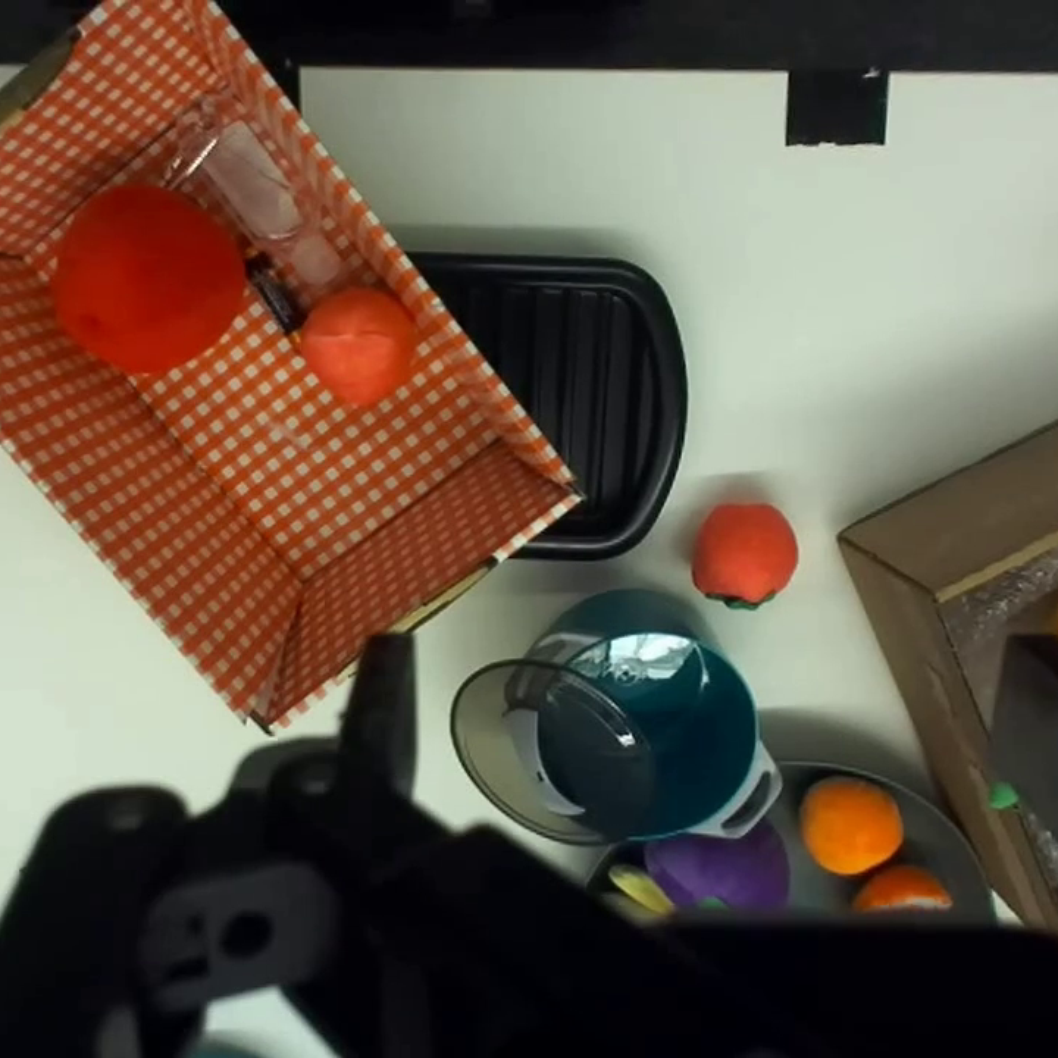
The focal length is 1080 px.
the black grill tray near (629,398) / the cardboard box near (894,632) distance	18 cm
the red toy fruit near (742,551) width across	5 cm
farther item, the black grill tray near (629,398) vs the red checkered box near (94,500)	the black grill tray
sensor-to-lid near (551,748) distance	54 cm
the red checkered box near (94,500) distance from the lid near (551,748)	25 cm
